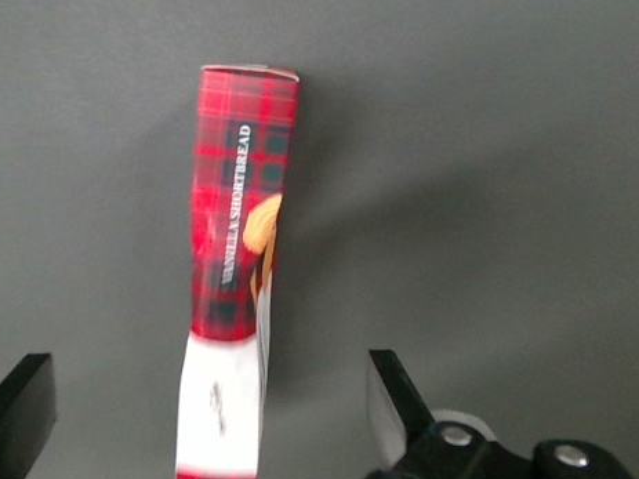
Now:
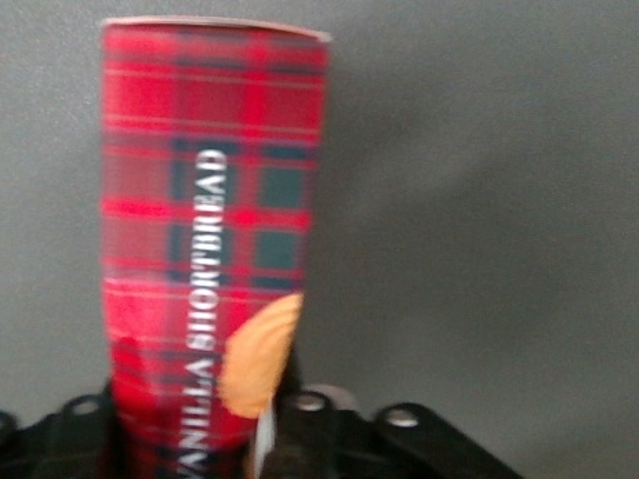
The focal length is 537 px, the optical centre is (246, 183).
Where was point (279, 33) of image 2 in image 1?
[277, 78]
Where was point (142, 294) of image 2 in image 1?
[210, 192]
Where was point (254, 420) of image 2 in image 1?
[259, 254]
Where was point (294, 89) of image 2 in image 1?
[283, 102]
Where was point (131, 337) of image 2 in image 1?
[203, 212]
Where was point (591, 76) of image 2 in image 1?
[459, 98]
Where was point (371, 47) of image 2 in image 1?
[331, 77]
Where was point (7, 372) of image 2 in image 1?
[97, 271]
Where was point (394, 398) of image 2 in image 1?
[340, 294]
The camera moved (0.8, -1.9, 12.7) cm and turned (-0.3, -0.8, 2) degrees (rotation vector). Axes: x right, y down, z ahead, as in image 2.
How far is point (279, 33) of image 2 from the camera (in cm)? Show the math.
Same point in image 1: (277, 78)
Lens distortion: small
With the camera's turn undone = (277, 78) rotated by (0.3, 0.8, -2) degrees = (281, 74)
Disparity in y = 74 − 33 = 41 px
Pixels from centre = 74 − 183 = -109 px
Depth = (focal length × move down − pixels from centre × move ahead) ÷ disparity = (537 × (-1.9) − (-109) × 12.7) ÷ 41 = (-1020.3 − (-1384.3)) ÷ 41 = 364 ÷ 41 = 8.9 cm
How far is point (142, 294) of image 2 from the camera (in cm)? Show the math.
Same point in image 1: (210, 192)
Lens distortion: small
With the camera's turn undone = (210, 192) rotated by (0.3, 0.8, -2) degrees = (218, 190)
Disparity in y = 190 − 294 = -104 px
Pixels from centre = 190 − 183 = 7 px
Depth = (focal length × move down − pixels from centre × move ahead) ÷ disparity = (537 × (-1.9) − 7 × 12.7) ÷ (-104) = (-1020.3 − 88.9) ÷ (-104) = -1109.2 ÷ (-104) = 10.7 cm
